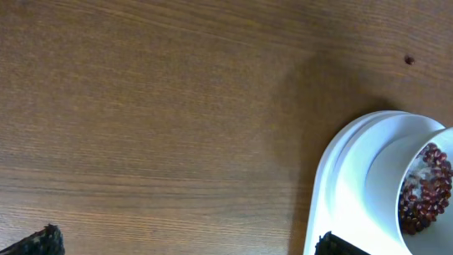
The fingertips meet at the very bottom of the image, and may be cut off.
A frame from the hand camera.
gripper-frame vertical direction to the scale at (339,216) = down
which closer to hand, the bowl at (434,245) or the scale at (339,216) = scale
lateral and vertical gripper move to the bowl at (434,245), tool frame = 0.220 m right, 0.114 m down
